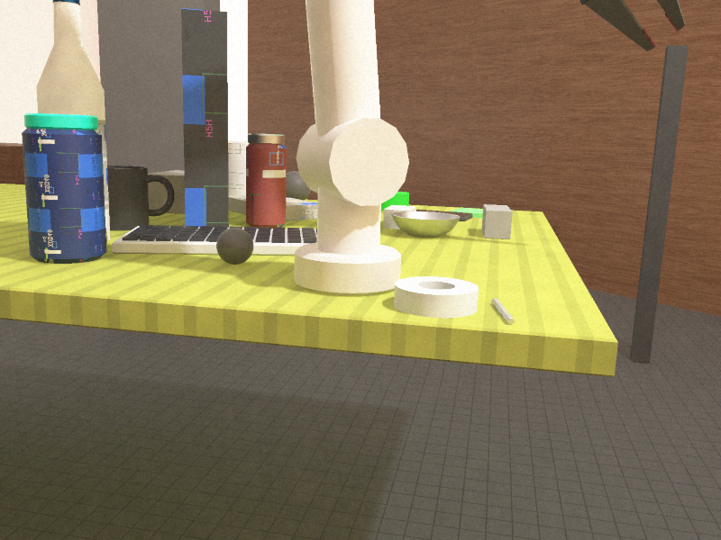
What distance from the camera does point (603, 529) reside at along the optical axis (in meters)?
1.386

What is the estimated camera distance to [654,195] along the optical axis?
2.325m

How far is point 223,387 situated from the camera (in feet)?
6.830

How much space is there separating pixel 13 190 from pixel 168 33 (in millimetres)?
1203

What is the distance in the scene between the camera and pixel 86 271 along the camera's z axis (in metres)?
0.676

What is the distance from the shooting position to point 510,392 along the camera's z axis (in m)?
2.115

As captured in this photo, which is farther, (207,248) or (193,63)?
(193,63)

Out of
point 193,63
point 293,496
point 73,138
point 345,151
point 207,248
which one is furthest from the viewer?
point 293,496

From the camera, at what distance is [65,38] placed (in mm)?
797

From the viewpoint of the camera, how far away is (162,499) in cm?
144.2

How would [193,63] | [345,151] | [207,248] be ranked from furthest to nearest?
[193,63]
[207,248]
[345,151]

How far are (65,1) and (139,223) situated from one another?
302mm

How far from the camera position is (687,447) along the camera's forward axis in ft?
5.815

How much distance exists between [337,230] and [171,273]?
18.5 centimetres

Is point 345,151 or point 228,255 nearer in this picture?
point 345,151

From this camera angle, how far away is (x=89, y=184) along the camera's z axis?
705 mm

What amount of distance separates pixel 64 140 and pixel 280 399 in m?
1.422

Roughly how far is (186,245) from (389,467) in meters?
1.011

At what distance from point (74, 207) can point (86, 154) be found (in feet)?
0.185

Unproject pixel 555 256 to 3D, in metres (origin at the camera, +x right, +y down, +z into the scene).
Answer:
(0.245, -0.016, 0.848)

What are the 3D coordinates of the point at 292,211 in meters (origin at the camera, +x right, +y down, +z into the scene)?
(-0.111, -0.097, 1.108)

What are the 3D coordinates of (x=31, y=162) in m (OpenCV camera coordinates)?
(-0.334, -0.109, 0.686)
